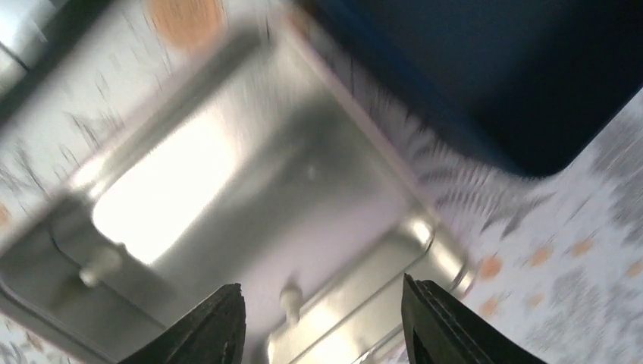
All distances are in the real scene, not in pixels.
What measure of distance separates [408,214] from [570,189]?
12.7 cm

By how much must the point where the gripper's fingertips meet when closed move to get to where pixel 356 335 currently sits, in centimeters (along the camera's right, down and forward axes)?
(2.4, 8.1, 15.2)

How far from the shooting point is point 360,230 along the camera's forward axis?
0.732 ft

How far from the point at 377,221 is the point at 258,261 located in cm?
8.4

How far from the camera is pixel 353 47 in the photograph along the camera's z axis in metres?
0.176

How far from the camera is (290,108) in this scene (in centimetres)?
19.4

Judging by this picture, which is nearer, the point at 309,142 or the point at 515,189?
the point at 309,142

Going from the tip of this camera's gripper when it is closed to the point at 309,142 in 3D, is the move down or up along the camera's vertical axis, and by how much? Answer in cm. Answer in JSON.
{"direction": "up", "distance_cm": 6.0}

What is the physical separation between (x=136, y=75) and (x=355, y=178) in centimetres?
13.9

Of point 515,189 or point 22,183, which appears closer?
point 22,183

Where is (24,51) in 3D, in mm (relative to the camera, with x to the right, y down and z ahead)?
(-142, -63, 154)

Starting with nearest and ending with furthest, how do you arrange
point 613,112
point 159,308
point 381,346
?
point 613,112 < point 159,308 < point 381,346

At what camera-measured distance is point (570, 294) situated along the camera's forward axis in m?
0.267

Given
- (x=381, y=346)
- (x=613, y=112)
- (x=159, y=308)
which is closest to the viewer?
(x=613, y=112)

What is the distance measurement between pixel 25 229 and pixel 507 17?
31.5 cm

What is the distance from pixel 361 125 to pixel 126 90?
0.135 m

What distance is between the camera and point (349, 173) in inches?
8.30

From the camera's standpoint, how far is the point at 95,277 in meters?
0.202

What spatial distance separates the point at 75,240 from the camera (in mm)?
194

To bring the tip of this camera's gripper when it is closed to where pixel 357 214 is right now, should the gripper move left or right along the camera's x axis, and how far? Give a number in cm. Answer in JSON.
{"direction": "right", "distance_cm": 2.1}

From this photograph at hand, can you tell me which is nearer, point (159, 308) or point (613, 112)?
point (613, 112)

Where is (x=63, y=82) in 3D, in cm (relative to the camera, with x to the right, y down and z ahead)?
(-13.7, -5.4, 17.0)

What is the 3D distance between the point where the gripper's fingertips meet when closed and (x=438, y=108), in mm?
107

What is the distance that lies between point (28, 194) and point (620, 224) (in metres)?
0.411

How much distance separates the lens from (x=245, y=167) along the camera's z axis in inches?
7.76

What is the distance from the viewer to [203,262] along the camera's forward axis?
0.686 ft

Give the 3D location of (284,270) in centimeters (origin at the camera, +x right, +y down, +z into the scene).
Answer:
(-2.6, 5.8, 22.1)
